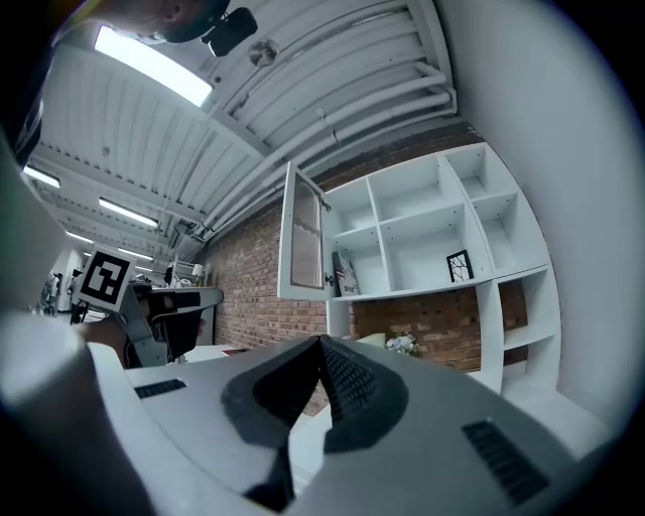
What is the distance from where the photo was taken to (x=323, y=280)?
2.246 feet

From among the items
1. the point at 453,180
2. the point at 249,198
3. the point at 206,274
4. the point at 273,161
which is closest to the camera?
the point at 453,180

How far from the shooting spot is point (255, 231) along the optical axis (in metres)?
1.837

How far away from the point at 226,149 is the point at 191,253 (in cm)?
309.2

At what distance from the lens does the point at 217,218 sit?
218.2 cm

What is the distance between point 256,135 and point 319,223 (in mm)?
1418

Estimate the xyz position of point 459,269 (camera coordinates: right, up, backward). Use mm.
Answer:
(647, -54, -578)

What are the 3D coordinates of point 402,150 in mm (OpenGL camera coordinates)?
(661, 890, -1019)

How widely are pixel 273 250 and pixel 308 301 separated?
696 millimetres

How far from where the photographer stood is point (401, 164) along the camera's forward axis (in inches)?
26.18

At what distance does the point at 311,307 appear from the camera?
1.077 metres

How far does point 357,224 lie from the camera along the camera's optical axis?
0.983 metres

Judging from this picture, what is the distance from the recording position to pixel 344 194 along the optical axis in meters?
0.877

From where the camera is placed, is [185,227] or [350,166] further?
[185,227]

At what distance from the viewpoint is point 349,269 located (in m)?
0.857

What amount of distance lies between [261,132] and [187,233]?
101.02 inches

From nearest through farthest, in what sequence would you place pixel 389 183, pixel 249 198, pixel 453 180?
pixel 453 180, pixel 389 183, pixel 249 198

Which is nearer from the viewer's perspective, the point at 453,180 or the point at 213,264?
the point at 453,180

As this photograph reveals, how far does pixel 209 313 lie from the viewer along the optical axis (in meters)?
1.783

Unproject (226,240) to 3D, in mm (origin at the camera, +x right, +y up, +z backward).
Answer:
(-1642, 305, -2337)

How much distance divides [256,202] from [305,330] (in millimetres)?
1564

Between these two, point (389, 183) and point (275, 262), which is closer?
point (389, 183)

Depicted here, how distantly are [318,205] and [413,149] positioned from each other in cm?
96.8
